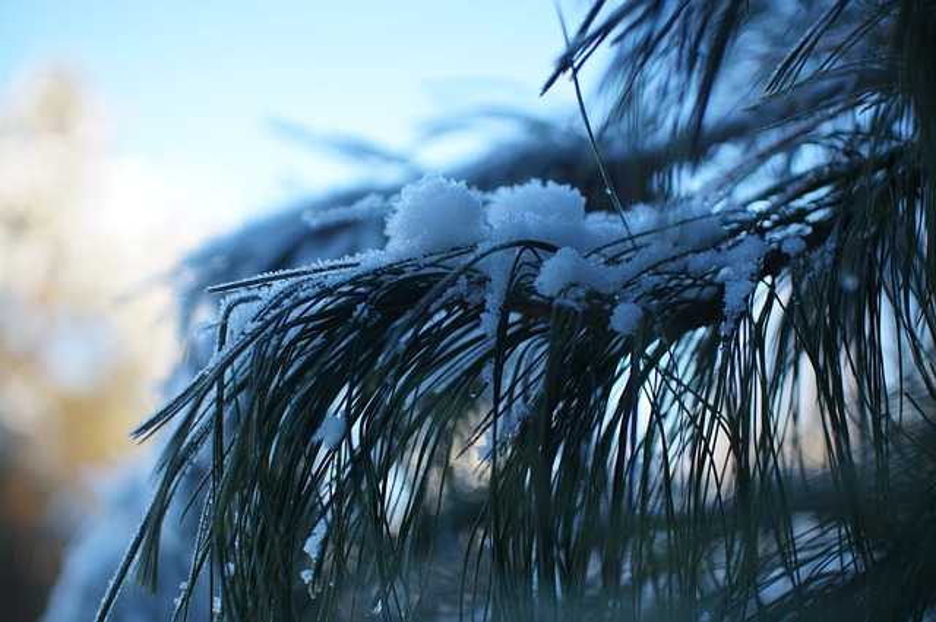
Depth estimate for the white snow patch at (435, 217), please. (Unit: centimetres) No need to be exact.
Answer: Approximately 43 centimetres.
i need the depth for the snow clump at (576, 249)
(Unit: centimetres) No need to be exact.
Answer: It's roughly 45 centimetres from the lens.
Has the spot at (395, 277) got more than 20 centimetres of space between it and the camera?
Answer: yes
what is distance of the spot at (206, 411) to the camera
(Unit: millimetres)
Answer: 407 millimetres from the camera.
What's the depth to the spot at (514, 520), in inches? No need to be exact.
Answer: 16 inches from the camera.
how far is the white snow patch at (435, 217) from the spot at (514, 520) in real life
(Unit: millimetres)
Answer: They're about 105 millimetres apart.
